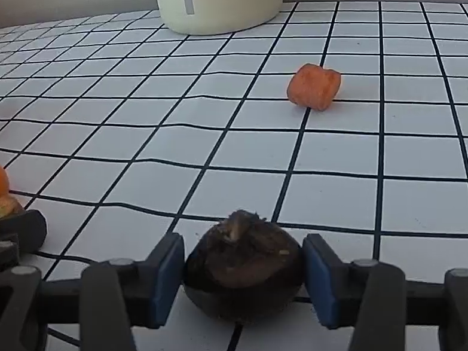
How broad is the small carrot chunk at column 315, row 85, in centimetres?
around 3.0 centimetres
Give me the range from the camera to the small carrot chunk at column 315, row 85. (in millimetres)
around 267 millimetres
